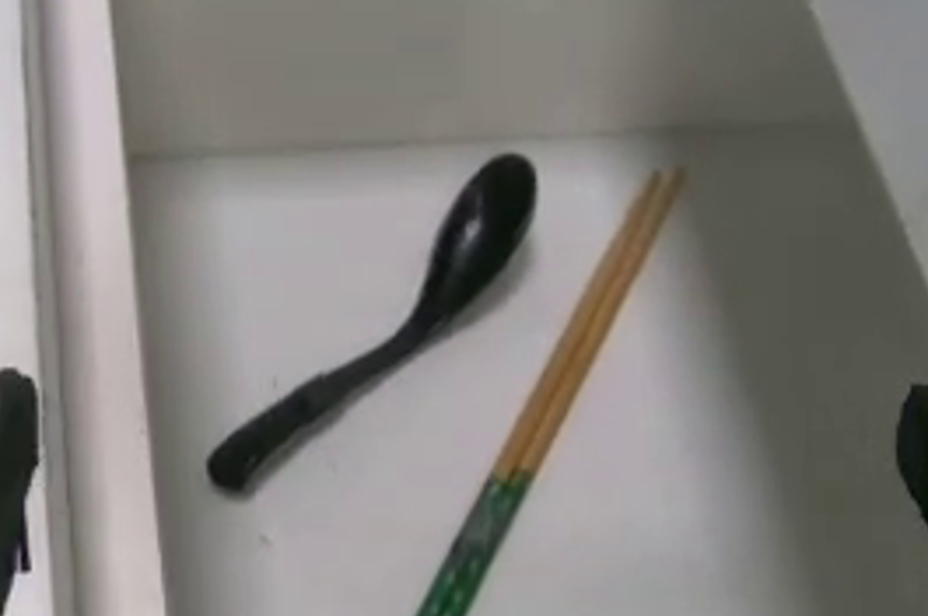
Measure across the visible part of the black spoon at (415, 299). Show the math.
Real span ≈ 16.4 cm
Edges: (233, 492), (534, 174)
Span in the image = √((534 − 233)² + (492 − 174)²) = 438 px
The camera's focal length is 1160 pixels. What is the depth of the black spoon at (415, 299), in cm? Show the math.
Depth = focal length × real span ÷ span in the image = 1160 × 16.4 ÷ 438 = 43.4 cm
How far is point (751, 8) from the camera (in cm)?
42.2
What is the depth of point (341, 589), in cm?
38.7
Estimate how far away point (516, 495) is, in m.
0.403
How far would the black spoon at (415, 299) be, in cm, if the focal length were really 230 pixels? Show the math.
Depth = focal length × real span ÷ span in the image = 230 × 16.4 ÷ 438 = 8.6 cm
